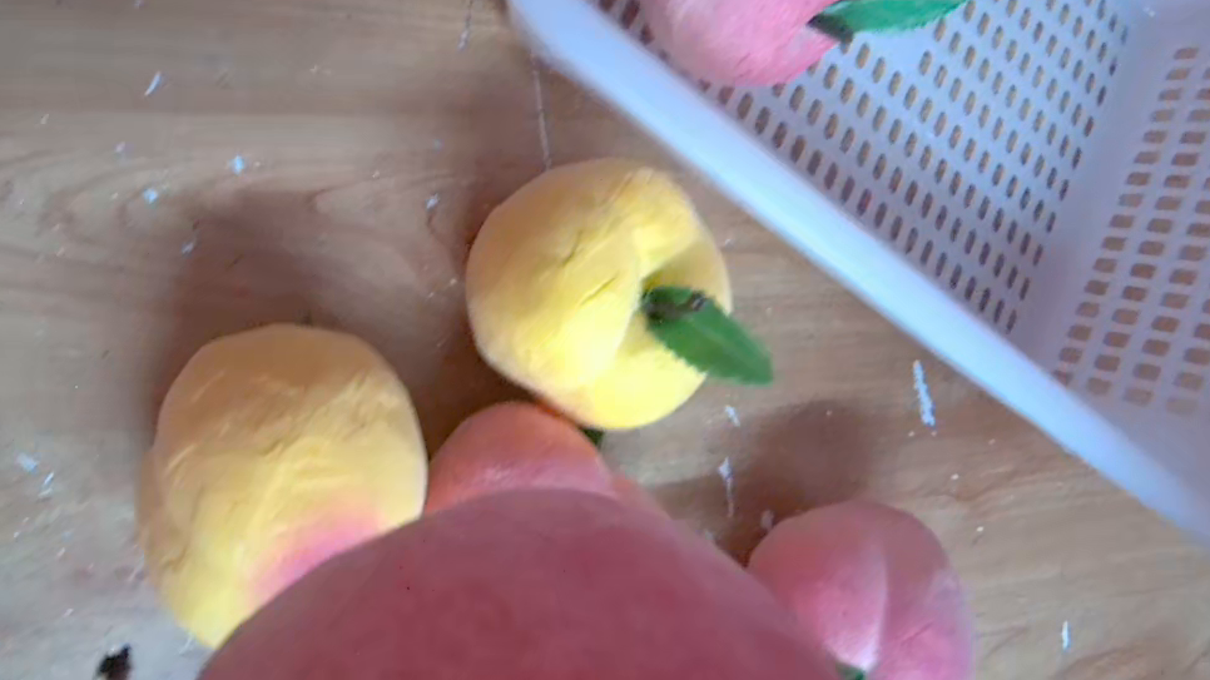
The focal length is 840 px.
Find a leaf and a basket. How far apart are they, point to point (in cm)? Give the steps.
Leaf: at (695, 327), depth ≈ 23.5 cm
Basket: at (1130, 182), depth ≈ 37.9 cm
Difference in the image plane ≈ 23.7 cm
Depth difference = 37.9 - 23.5 = 14.4 cm
Total distance = sqrt(difference in the image plane^2 + depth difference^2) = sqrt(23.7^2 + 14.4^2) = 27.7 cm
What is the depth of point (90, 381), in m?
0.25
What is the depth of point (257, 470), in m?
0.20
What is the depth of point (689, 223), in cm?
25.1
